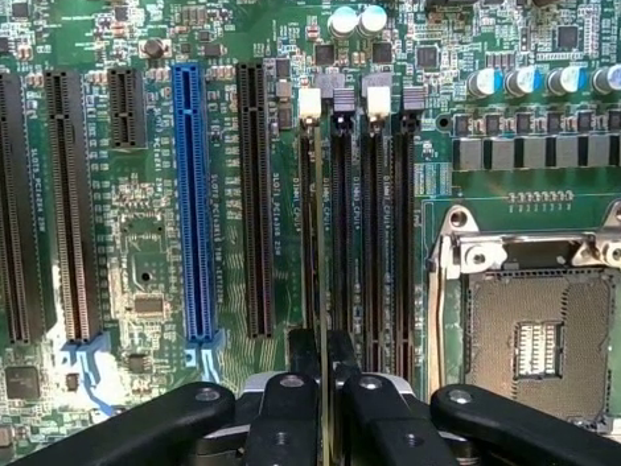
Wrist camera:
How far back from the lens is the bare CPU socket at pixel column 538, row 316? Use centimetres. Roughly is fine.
About 19 cm.

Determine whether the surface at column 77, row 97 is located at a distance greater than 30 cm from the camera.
No.

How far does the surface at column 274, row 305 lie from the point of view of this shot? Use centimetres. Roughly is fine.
The camera is 18 cm from the surface at column 274, row 305.

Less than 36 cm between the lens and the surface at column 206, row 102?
Yes.

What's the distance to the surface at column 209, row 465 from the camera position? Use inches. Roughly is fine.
Somewhere near 4 in.

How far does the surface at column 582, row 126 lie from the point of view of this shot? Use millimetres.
About 176 mm.

